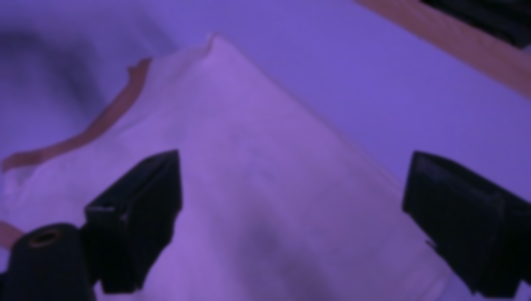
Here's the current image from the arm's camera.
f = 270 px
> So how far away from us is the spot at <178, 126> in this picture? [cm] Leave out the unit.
22.8
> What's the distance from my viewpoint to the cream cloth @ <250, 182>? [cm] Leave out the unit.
19.7
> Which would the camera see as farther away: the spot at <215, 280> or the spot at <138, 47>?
spot at <138, 47>
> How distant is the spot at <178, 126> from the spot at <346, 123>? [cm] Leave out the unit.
13.9
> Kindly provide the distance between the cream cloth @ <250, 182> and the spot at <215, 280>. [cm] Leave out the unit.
6.7
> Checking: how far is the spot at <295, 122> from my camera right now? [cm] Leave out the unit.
22.6
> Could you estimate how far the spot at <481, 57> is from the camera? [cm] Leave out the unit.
29.7
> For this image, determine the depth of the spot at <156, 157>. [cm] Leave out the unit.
8.9
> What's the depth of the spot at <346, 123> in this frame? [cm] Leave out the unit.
22.4
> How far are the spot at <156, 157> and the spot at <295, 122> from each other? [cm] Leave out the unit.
15.3
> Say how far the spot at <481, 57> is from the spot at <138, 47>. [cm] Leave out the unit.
37.4
